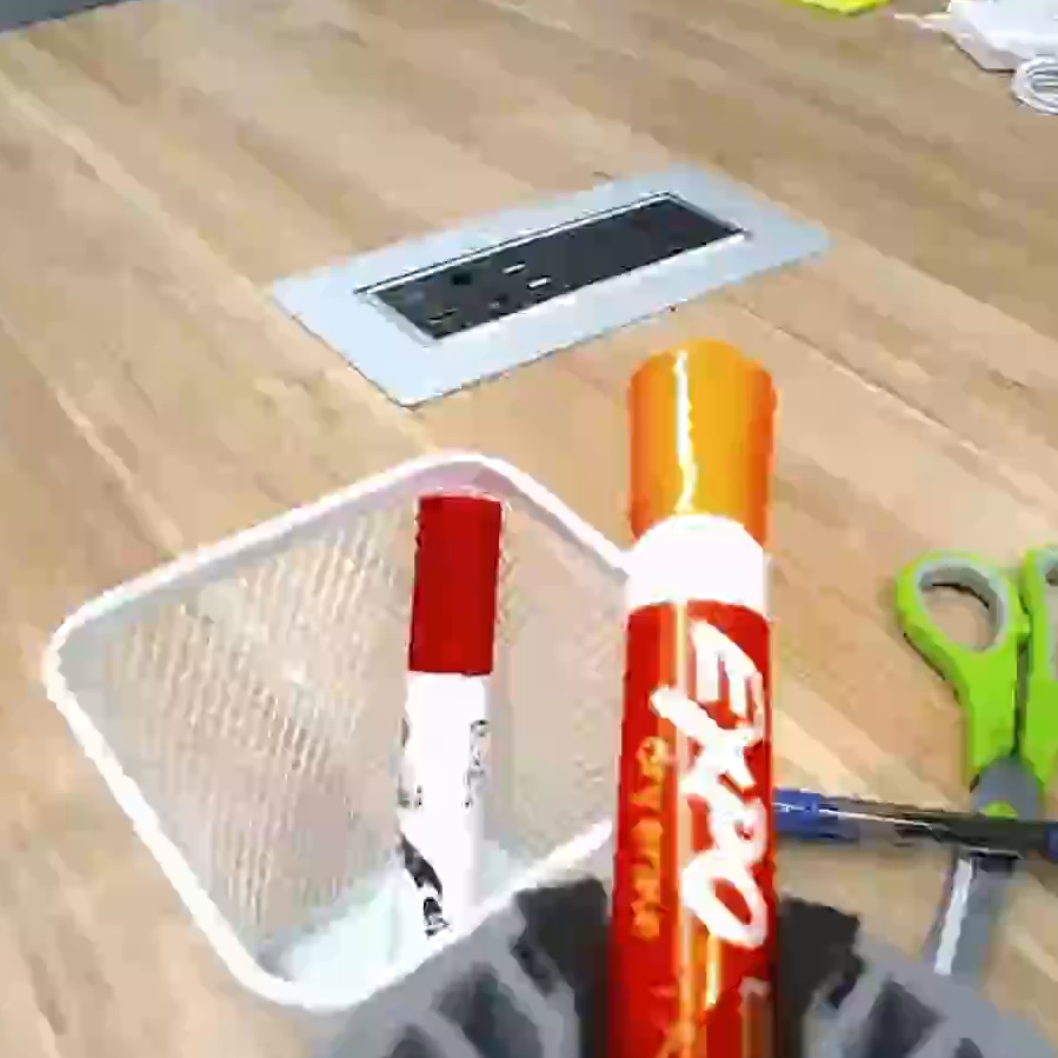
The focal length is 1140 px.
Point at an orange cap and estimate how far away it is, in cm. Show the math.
Location: (700, 400)
Edges: (630, 435), (772, 443)
Size in pixels = √((772 − 630)² + (443 − 435)²) = 142 px
Actual size ≈ 1.7 cm
Depth = focal length × actual size ÷ size in pixels = 1140 × 1.7 ÷ 142 = 13.6 cm
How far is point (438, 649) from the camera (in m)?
0.225
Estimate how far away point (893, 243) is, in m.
0.573
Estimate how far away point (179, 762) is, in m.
0.214
